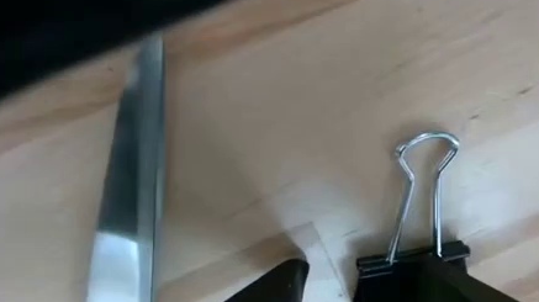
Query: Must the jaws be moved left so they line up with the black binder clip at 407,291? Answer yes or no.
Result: No.
